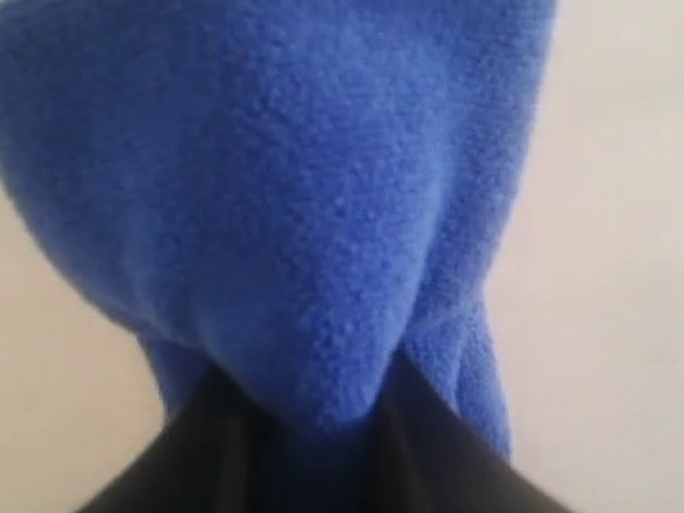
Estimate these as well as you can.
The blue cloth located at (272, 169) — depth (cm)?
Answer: 9.2 centimetres from the camera.
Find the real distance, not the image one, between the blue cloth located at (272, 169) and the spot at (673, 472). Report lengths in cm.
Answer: Just about 21.7 centimetres.
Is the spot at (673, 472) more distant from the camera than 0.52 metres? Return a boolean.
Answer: false
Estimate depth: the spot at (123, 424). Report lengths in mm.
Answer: The depth is 240 millimetres.
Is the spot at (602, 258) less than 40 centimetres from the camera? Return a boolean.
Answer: true
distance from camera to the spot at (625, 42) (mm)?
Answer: 265 millimetres or so.
